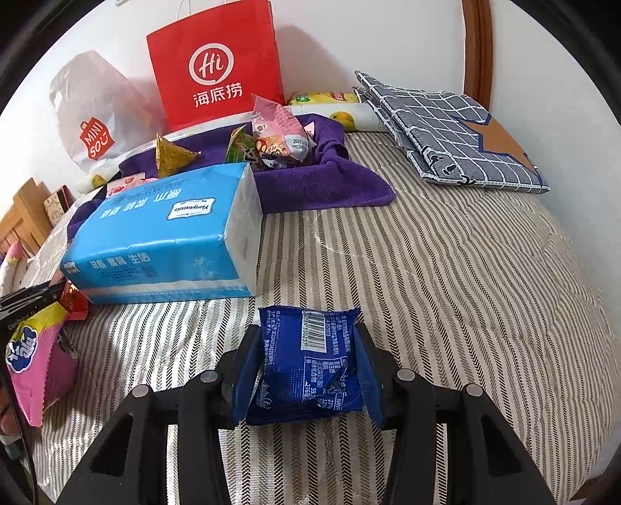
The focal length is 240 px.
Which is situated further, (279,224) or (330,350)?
(279,224)

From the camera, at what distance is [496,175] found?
0.669 feet

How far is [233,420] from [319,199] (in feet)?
0.574

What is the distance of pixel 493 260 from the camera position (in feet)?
0.492

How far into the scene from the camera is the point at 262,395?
0.090 m

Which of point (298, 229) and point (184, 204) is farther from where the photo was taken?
point (298, 229)

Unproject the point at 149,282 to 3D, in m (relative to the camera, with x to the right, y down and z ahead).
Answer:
(-0.099, 0.008, 0.127)

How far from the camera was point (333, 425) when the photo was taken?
95mm

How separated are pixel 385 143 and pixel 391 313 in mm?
289

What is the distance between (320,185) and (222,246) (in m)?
0.109

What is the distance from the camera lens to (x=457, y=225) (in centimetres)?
17.9

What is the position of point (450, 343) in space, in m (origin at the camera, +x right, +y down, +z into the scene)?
(0.082, 0.041, 0.114)

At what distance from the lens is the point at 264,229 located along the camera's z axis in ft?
0.628

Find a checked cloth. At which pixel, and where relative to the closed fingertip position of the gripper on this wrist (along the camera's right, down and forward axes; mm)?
(457, 127), offset (245, -267, 149)

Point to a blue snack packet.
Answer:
(306, 373)

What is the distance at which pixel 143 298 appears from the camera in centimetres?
14.2

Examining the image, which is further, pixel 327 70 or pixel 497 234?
pixel 327 70

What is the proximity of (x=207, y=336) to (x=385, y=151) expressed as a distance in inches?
12.07

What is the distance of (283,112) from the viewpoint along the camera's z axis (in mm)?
195
